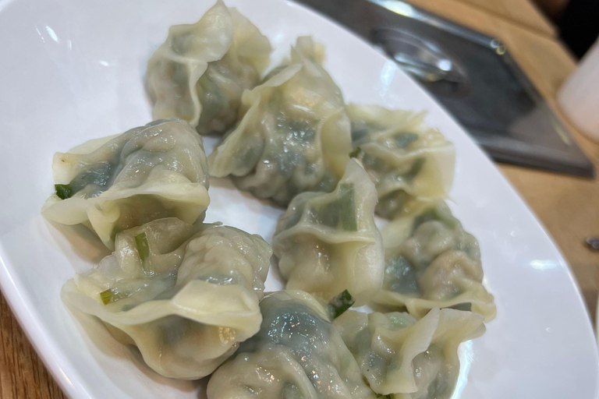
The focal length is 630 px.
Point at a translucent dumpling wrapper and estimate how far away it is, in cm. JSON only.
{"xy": [177, 293], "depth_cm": 13.8}
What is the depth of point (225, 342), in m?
0.14
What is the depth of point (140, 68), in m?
0.21
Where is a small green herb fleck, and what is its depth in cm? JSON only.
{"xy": [348, 207], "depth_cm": 19.0}
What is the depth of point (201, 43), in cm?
20.1
